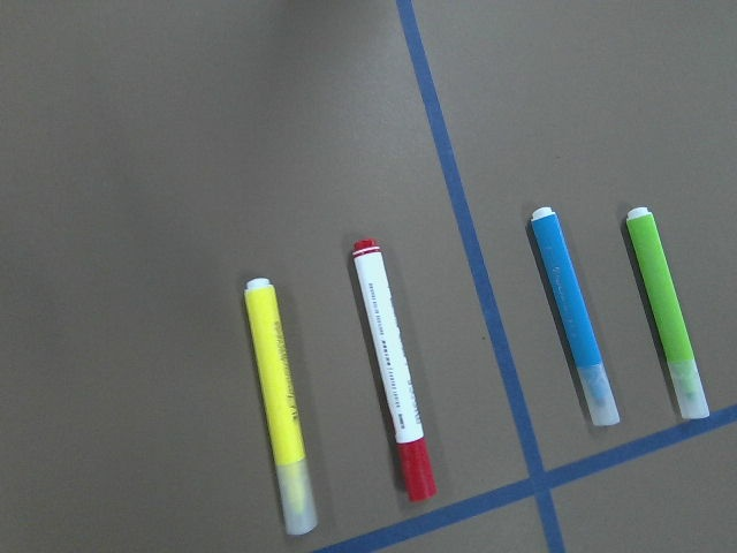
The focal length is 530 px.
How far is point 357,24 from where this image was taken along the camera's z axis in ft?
1.08

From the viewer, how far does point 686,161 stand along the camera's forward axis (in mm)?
358

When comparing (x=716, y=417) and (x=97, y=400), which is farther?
(x=716, y=417)

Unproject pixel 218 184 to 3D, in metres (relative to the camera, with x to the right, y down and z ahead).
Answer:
(-0.085, -0.053, 0.301)

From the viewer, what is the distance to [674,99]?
36.4 cm

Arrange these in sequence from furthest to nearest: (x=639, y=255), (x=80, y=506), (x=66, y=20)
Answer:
1. (x=639, y=255)
2. (x=66, y=20)
3. (x=80, y=506)

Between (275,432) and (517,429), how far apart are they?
0.459ft

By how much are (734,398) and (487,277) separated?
0.18 metres

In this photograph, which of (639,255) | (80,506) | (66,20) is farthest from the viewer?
(639,255)

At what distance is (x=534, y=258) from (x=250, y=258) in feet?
0.56

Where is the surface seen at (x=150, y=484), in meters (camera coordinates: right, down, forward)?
(-0.112, 0.106, 0.274)

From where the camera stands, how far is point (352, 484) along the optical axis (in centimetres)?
29.3

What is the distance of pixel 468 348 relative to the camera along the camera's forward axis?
1.032 ft

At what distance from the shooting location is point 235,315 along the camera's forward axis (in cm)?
29.3

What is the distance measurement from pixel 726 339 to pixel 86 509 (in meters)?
0.39

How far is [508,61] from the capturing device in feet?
1.13

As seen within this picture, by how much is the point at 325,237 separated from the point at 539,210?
0.428 ft

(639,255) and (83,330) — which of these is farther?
(639,255)

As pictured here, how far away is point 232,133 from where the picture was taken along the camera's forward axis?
0.31m

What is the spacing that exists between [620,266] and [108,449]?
314 mm

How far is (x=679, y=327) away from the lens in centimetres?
32.6

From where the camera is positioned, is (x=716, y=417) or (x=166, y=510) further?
(x=716, y=417)

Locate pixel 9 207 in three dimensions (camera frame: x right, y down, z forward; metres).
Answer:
(-0.189, -0.037, 0.280)
